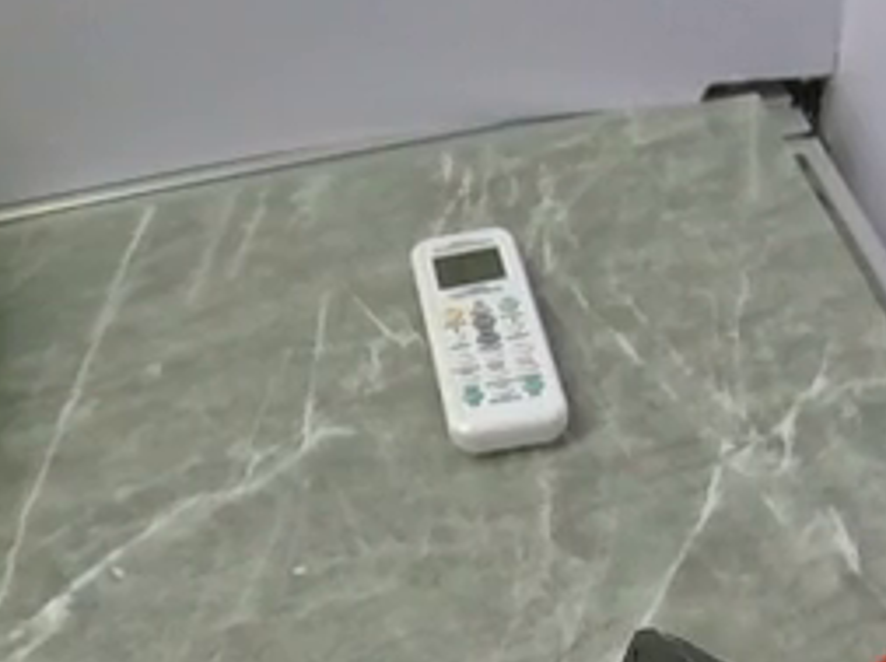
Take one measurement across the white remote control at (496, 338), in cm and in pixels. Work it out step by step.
True span ≈ 4.9 cm
Edge pixels: (431, 353), (541, 329)
Span in pixels = √((541 − 431)² + (353 − 329)²) = 113 px
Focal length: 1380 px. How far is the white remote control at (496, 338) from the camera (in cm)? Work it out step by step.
Distance from the camera = focal length × true span ÷ span in pixels = 1380 × 4.9 ÷ 113 = 59.8 cm
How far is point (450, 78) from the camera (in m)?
0.731
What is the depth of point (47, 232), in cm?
74.6
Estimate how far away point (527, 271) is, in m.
0.654
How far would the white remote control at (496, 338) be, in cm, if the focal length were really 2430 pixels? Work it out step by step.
Distance from the camera = focal length × true span ÷ span in pixels = 2430 × 4.9 ÷ 113 = 105.4 cm
